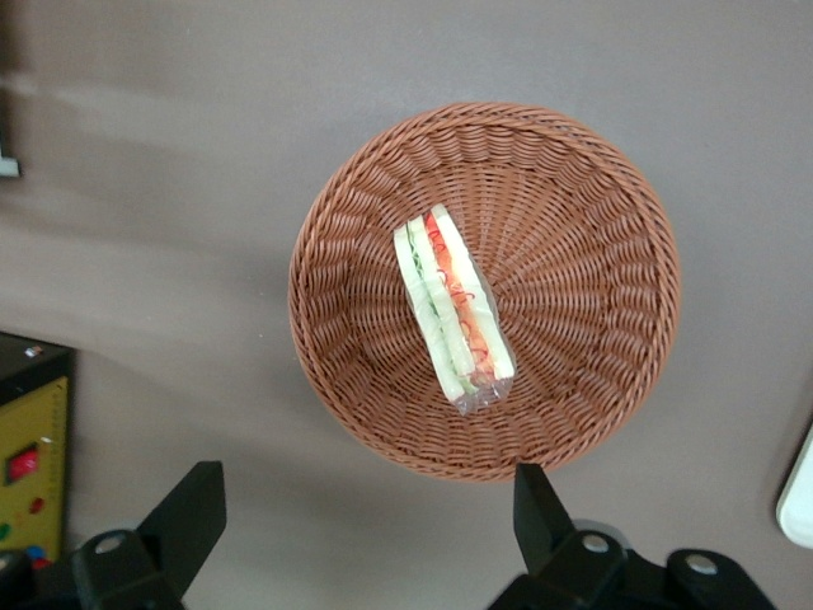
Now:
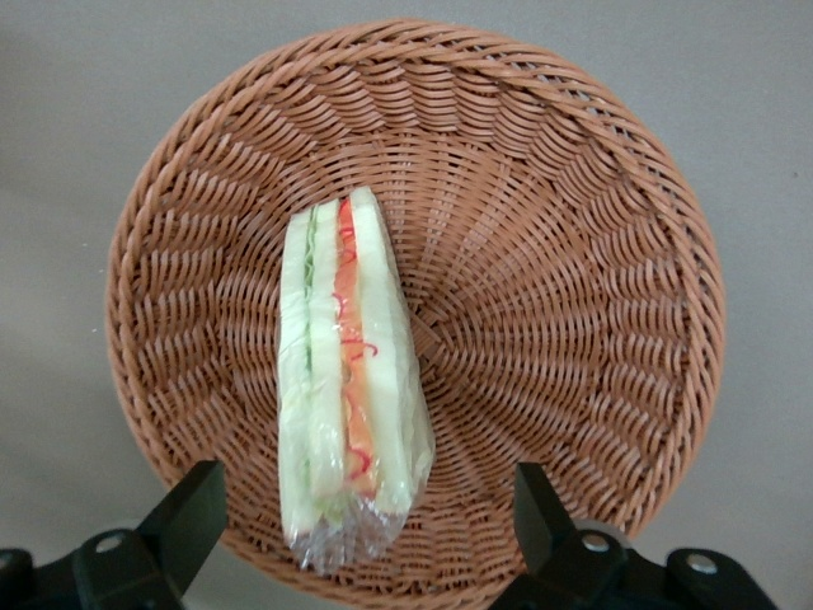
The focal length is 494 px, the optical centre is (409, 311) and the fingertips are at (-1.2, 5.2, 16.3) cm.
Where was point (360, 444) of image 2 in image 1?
[478, 345]
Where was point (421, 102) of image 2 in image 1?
[465, 146]
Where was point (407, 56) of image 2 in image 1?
[457, 124]
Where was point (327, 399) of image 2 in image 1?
[453, 326]
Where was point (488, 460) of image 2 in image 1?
[545, 370]
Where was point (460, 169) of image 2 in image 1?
[494, 182]
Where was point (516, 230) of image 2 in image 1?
[536, 213]
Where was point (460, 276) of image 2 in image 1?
[506, 249]
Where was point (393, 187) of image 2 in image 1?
[453, 201]
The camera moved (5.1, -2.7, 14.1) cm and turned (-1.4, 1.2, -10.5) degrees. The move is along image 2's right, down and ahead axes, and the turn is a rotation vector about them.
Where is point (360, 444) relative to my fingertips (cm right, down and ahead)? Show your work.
Match in image 1: (478, 345)
Lens distortion: small
With the camera's turn undone = (478, 345) rotated by (1.4, -1.2, 10.5) degrees = (461, 344)
Shift in x = 461 - 360 = 101 px
Pixels from centre = 461 - 409 = 52 px
Depth = (focal length * move right - pixels from centre * move ahead) / shift = (494 * 5.1 - 52 * 14.1) / 101 = (2519.4 - 733.2) / 101 = 1786.2 / 101 = 17.7 cm
Right of the camera = (x - centre x) * depth / focal length = (360 - 409) * 17.7 / 494 = -1.8 cm
Down from the camera = (y - centre y) * depth / focal length = (444 - 311) * 17.7 / 494 = 4.8 cm
From the fingertips = (right, down, depth) - fingertips = (-1.8, 4.8, 17.7) - (-1.2, 5.2, 16.3) = (-0.6, -0.4, 1.4) cm
If I closed now, would that point be between the fingertips? maybe
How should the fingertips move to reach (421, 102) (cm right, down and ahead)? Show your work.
Match in image 1: (465, 146)
Lens distortion: small
With the camera's turn undone = (465, 146) rotated by (1.4, -1.2, 10.5) degrees = (485, 145)
Shift in x = 485 - 421 = 64 px
Pixels from centre = 485 - 409 = 76 px
Depth = (focal length * move right - pixels from centre * move ahead) / shift = (494 * 5.1 - 76 * 14.1) / 64 = (2519.4 - 1071.6) / 64 = 1447.8 / 64 = 22.6 cm
Right of the camera = (x - centre x) * depth / focal length = (421 - 409) * 22.6 / 494 = 0.5 cm
Down from the camera = (y - centre y) * depth / focal length = (102 - 311) * 22.6 / 494 = -9.6 cm
From the fingertips = (right, down, depth) - fingertips = (0.5, -9.6, 22.6) - (-1.2, 5.2, 16.3) = (1.7, -14.8, 6.3) cm
If I closed now, would that point be between the fingertips? no
